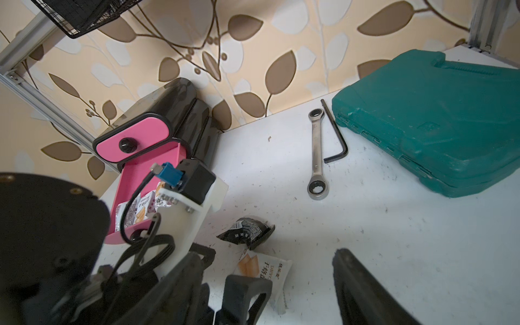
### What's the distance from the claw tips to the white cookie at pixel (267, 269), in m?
0.181 meters from the fingertips.

